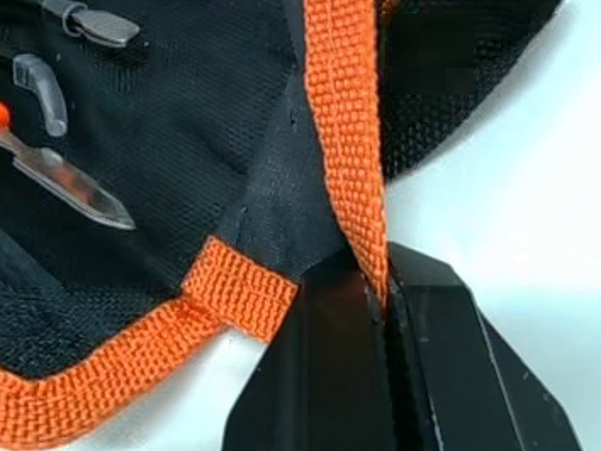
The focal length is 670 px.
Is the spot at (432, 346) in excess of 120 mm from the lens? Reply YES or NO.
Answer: NO
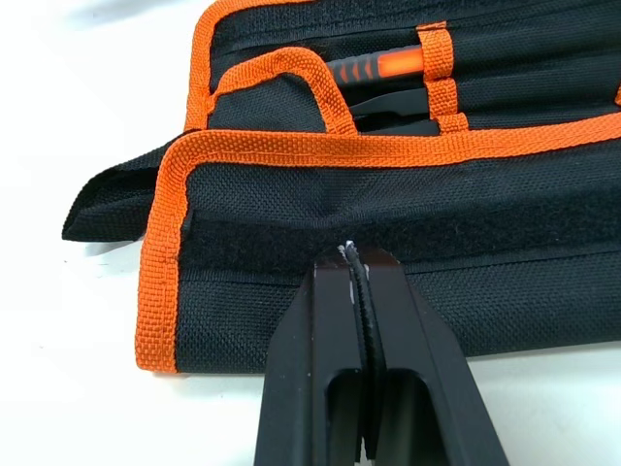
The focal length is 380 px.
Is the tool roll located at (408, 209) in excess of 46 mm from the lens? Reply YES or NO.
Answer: YES
